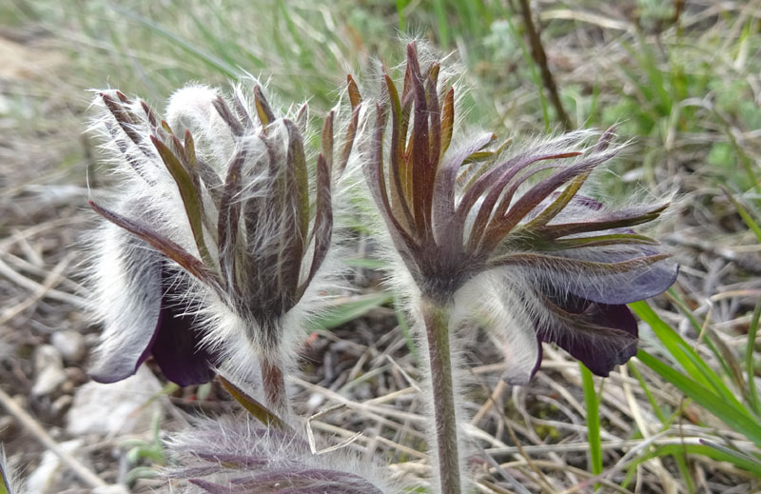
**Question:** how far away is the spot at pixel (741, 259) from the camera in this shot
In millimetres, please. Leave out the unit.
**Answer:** 219

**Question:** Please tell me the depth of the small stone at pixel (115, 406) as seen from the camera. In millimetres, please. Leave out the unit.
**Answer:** 211

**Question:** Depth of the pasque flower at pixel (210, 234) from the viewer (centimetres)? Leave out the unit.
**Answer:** 14.0

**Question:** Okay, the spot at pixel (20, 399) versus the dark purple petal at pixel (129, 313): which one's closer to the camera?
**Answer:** dark purple petal at pixel (129, 313)

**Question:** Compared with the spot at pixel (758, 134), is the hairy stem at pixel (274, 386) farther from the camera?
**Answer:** no

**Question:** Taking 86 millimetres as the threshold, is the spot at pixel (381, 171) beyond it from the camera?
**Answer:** yes

